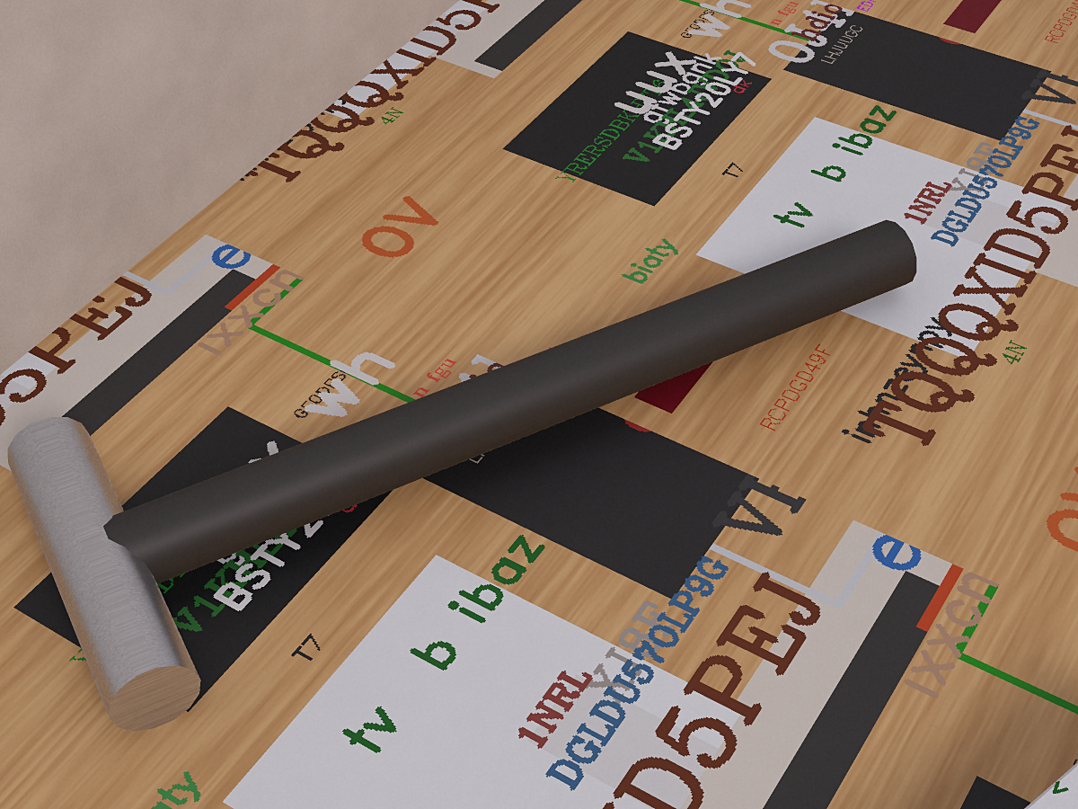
Operator: Find the depth of the spot at pixel (755, 285). Answer in a sentence.
Robot: Judging by eye, the spot at pixel (755, 285) is 54.5 cm from the camera.
Operator: Quick one: depth of the hammer @ (380, 457)? Answer in a sentence.
Robot: The z-distance from the camera to the hammer @ (380, 457) is 49.8 cm.
Operator: need distance the hammer @ (380, 457) to the spot at pixel (407, 326)
Answer in a sentence.
Robot: The direct distance between the hammer @ (380, 457) and the spot at pixel (407, 326) works out to 8.7 cm.
Operator: what is distance of the spot at pixel (115, 614) to the camera
Answer in a sentence.
Robot: The z-distance from the camera to the spot at pixel (115, 614) is 45.1 cm.
Operator: What distance separates the spot at pixel (296, 4) from the camera? Answer in a sentence.
Robot: The photo places the spot at pixel (296, 4) at a depth of 62.2 cm.
Operator: Camera distance of the spot at pixel (53, 475)? Answer in a sentence.
Robot: The spot at pixel (53, 475) is at a depth of 48.9 cm.
Operator: is the spot at pixel (792, 622) closer than 90 cm to the camera
Robot: yes
Operator: how far away is the spot at pixel (407, 326) from the camera in this shot
Answer in a sentence.
Robot: The scene depth at the spot at pixel (407, 326) is 57.2 cm.
